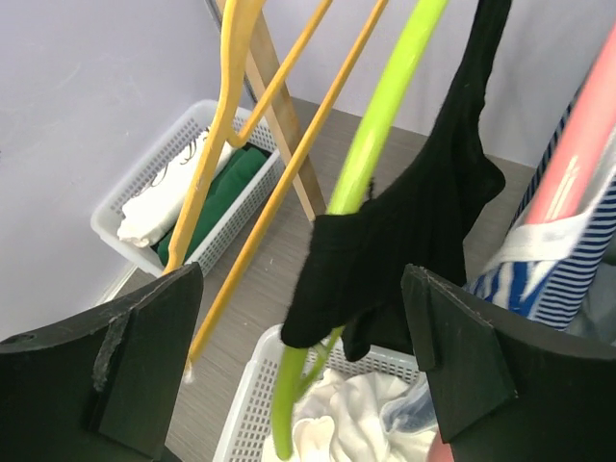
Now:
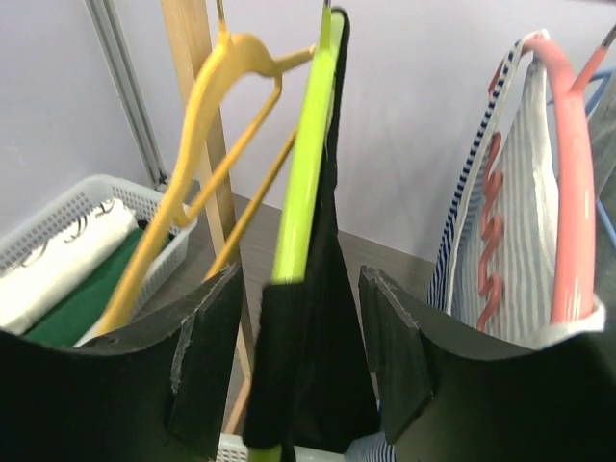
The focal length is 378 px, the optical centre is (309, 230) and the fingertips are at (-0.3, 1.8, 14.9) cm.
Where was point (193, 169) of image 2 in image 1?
[234, 94]
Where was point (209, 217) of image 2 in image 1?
[274, 136]
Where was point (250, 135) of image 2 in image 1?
[304, 42]
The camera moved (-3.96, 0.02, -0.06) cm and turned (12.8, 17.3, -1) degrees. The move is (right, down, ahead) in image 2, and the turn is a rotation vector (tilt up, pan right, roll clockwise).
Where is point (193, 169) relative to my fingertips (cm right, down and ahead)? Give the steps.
Same point in image 1: (234, 94)
Lens distortion: small
Corrected for the turn = (234, 94) rotated by (-12.8, -17.3, 1) degrees = (114, 172)
Shift in x = 114 - 193 = -79 px
Pixels from centre = 114 - 309 = -195 px
Depth = (focal length * move right - pixels from centre * move ahead) / shift = (378 * (-3.96) - (-195) * (-0.06)) / (-79) = (-1496.88 - 11.7) / (-79) = -1508.58 / (-79) = 19.1 cm
Right of the camera = (x - centre x) * depth / focal length = (193 - 309) * 19.1 / 378 = -5.9 cm
Down from the camera = (y - centre y) * depth / focal length = (169 - 230) * 19.1 / 378 = -3.1 cm
Offset = (right, down, depth) - fingertips = (-5.9, -3.1, 19.1) - (-0.3, 1.8, 14.9) = (-5.6, -4.9, 4.2) cm
Would the fingertips close on that exact spot? no
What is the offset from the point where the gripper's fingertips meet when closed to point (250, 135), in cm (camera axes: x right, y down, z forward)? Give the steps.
Same point in image 1: (304, 42)
Lens distortion: small
Corrected for the turn = (304, 42) rotated by (-12.8, -17.3, 1) degrees = (193, 131)
Shift in x = 193 - 250 = -57 px
Pixels from centre = 193 - 309 = -116 px
Depth = (focal length * move right - pixels from centre * move ahead) / shift = (378 * (-3.96) - (-116) * (-0.06)) / (-57) = (-1496.88 - 6.96) / (-57) = -1503.84 / (-57) = 26.4 cm
Right of the camera = (x - centre x) * depth / focal length = (250 - 309) * 26.4 / 378 = -4.1 cm
Down from the camera = (y - centre y) * depth / focal length = (135 - 230) * 26.4 / 378 = -6.6 cm
Offset = (right, down, depth) - fingertips = (-4.1, -6.6, 26.4) - (-0.3, 1.8, 14.9) = (-3.8, -8.4, 11.5) cm
Would the fingertips close on that exact spot? no
